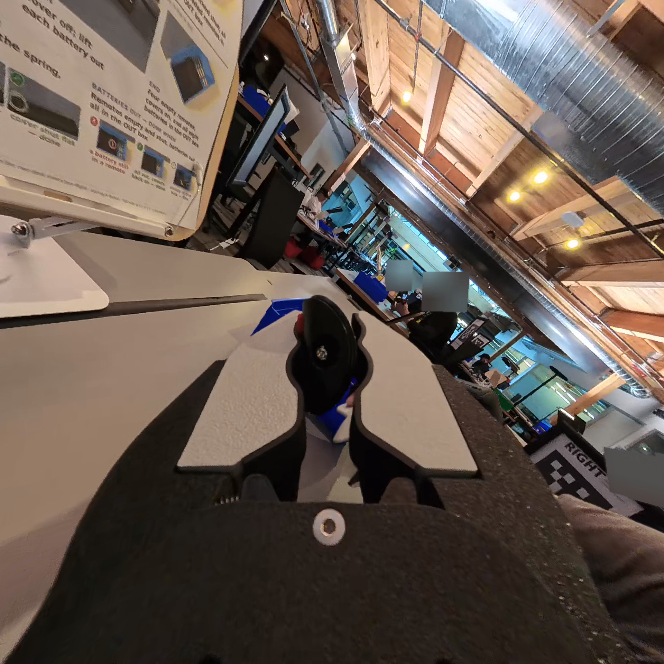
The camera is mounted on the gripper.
A straight line from the surface at (656, 544) to the surface at (441, 342) would be six feet long.
The surface at (38, 322) has a depth from the camera of one foot.
The distance from the surface at (556, 128) to the instruction board at (108, 93) is ten feet.
Of the surface at (150, 147) and the instruction board at (108, 93), the one nearer the lens is the instruction board at (108, 93).
A string stretched from the surface at (447, 75) to the surface at (647, 312) would measure sixteen feet.
The surface at (656, 544) appears at a camera distance of one foot.
Checking the surface at (441, 342) against the surface at (447, 75), the one with less depth is the surface at (441, 342).
Relative to the camera, the surface at (556, 128) sits at a depth of seven feet.
